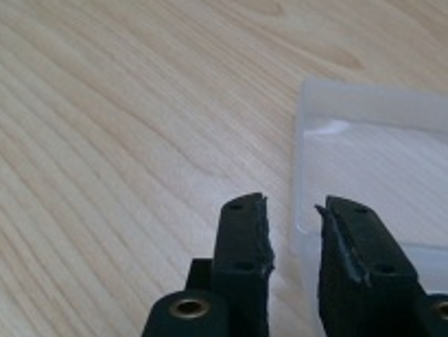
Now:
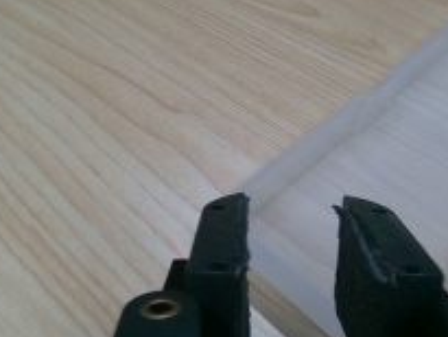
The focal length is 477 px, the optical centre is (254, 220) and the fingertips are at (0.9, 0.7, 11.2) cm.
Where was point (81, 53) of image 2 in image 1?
[111, 96]
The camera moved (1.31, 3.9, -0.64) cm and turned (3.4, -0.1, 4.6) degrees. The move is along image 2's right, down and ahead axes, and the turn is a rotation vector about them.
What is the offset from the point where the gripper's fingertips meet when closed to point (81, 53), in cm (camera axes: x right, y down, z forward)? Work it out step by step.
Match in image 1: (111, 96)
Lens distortion: small
With the camera's turn undone = (111, 96) rotated by (-3.4, 0.1, -4.6) degrees = (105, 137)
Disparity in y = 137 - 53 = 84 px
Pixels from centre = 137 - 220 = -83 px
Depth = (focal length * move down - pixels from centre * move ahead) / disparity = (477 * 3.9 - (-83) * (-0.64)) / 84 = (1860.3 - 53.12) / 84 = 1807.18 / 84 = 21.5 cm
Right of the camera = (x - centre x) * depth / focal length = (81 - 254) * 21.5 / 477 = -7.8 cm
Down from the camera = (y - centre y) * depth / focal length = (53 - 220) * 21.5 / 477 = -7.5 cm
Offset = (right, down, depth) - fingertips = (-7.8, -7.5, 21.5) - (0.9, 0.7, 11.2) = (-8.7, -8.2, 10.3) cm
Between the fingers? no
